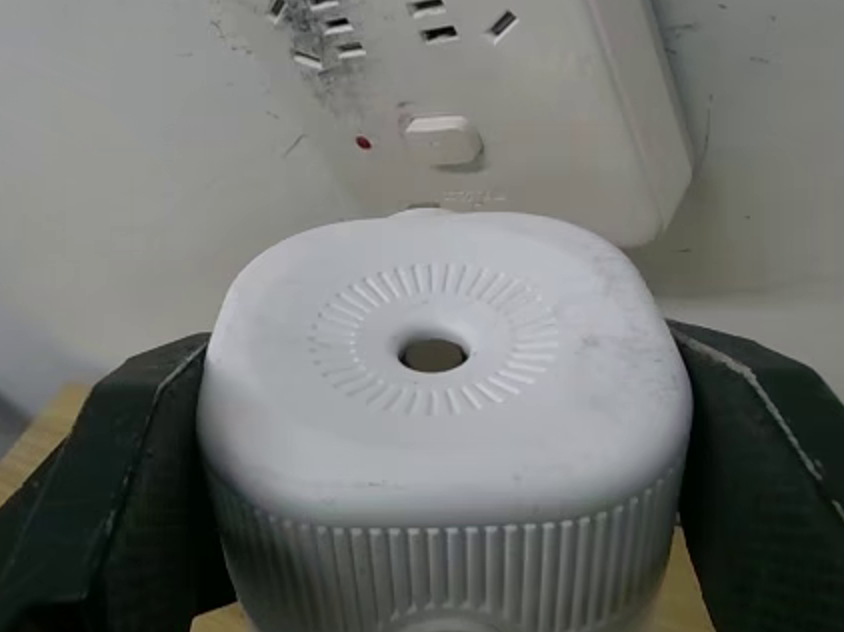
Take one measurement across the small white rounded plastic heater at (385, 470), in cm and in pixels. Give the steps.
Physical span ~ 4.8 cm
Opposite edges: (209, 470), (681, 470)
Apparent span = 681 - 209 = 472 px
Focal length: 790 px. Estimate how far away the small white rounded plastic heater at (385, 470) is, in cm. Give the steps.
Depth = focal length * physical span / apparent span = 790 * 4.8 / 472 = 8.0 cm
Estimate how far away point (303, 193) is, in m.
0.275
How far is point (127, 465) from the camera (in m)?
0.068
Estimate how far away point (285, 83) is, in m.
0.197
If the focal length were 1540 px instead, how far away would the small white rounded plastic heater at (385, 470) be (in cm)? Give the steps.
Depth = focal length * physical span / apparent span = 1540 * 4.8 / 472 = 15.7 cm
